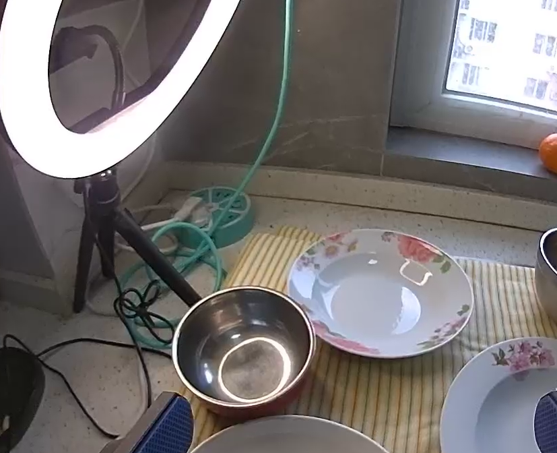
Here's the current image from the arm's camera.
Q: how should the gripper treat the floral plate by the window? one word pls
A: Gently
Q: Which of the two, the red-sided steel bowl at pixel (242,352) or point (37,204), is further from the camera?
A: point (37,204)
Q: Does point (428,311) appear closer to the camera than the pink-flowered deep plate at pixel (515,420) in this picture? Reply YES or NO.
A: NO
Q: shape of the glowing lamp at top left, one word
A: Ring
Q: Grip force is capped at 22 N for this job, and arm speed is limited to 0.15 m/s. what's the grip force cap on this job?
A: The grip force cap is 22 N.
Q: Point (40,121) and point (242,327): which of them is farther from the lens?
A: point (242,327)
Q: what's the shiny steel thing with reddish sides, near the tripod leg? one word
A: Bowl
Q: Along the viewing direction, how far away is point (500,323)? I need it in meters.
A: 0.361 m
